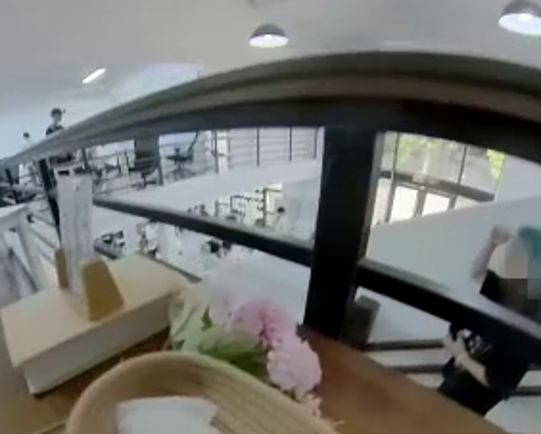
Input: So is point (x=22, y=361) further from the camera than 43 centimetres, would you say?
Output: no
Input: How much distance lies between point (x=96, y=271) and point (x=371, y=66), point to point? A rough figure will do. Spell it out.
Output: thirty-three centimetres
Input: Can you tell how far point (x=371, y=66) is from the camera? A rough figure will do. Spell it out.
Output: twenty-eight centimetres
Input: Checking: how far is point (x=305, y=95) from my camera right now? A rough figure will do. Spell it out.
Output: thirty-two centimetres
Input: What distance is point (x=70, y=181) from the camera at? A rough figure will do. Spell it out.
Output: twenty-seven centimetres
Input: please estimate depth for point (x=167, y=110)
A rough figure will do. Spell it out.
Output: forty-three centimetres
Input: Work out how far point (x=22, y=361) is from point (x=167, y=110). A rough figure will do. Spell it out.
Output: thirty-nine centimetres
